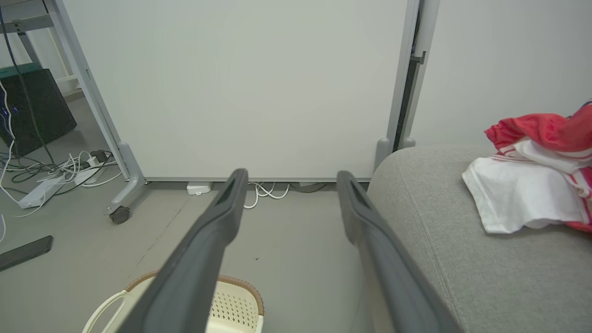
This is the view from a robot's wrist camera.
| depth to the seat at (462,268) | 23.6cm |
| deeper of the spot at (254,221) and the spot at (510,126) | the spot at (254,221) |
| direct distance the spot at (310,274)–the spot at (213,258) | 60.7cm |
